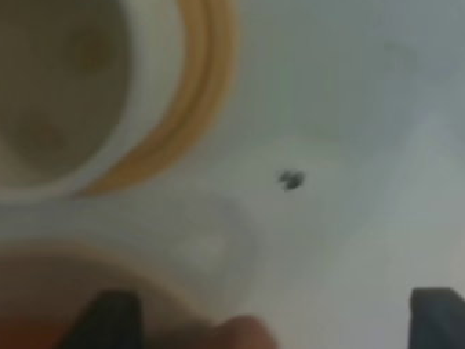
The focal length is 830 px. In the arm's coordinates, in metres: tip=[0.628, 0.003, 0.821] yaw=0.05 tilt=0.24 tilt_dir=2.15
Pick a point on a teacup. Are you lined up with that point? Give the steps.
Teacup: at (17, 68)
Going straight down, the gripper lands at: (313, 159)
Gap right in the picture ≈ -0.072 m
Gap up in the picture ≈ 0.024 m
Picture right, in the arm's axes = (cos(yaw), sin(yaw)) = (cos(0.05), sin(0.05)) = (0.999, 0.050)
Picture up, in the arm's axes = (-sin(yaw), cos(yaw)) = (-0.050, 0.999)
Move = gap right * picture right + gap up * picture up = -0.072 * (0.999, 0.050) + 0.024 * (-0.050, 0.999) = (-0.073, 0.020) m
New position = tip + move = (0.628, 0.003) + (-0.073, 0.020) = (0.555, 0.023) m
Length of the move = sqrt((-0.073)^2 + 0.020^2) = 0.076 m
Lined up (within 0.02 m)? 0.076 >= 0.02, so no
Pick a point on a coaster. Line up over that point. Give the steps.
Coaster: at (203, 39)
Going straight down, the gripper lands at: (313, 159)
Gap right in the picture ≈ -0.027 m
Gap up in the picture ≈ 0.031 m
Picture right, in the arm's axes = (cos(yaw), sin(yaw)) = (cos(0.05), sin(0.05)) = (0.999, 0.050)
Picture up, in the arm's axes = (-sin(yaw), cos(yaw)) = (-0.050, 0.999)
Move = gap right * picture right + gap up * picture up = -0.027 * (0.999, 0.050) + 0.031 * (-0.050, 0.999) = (-0.029, 0.030) m
New position = tip + move = (0.628, 0.003) + (-0.029, 0.030) = (0.599, 0.033) m
Length of the move = sqrt((-0.029)^2 + 0.030^2) = 0.042 m
Already lined up (within 0.02 m)? 0.042 >= 0.02, so no
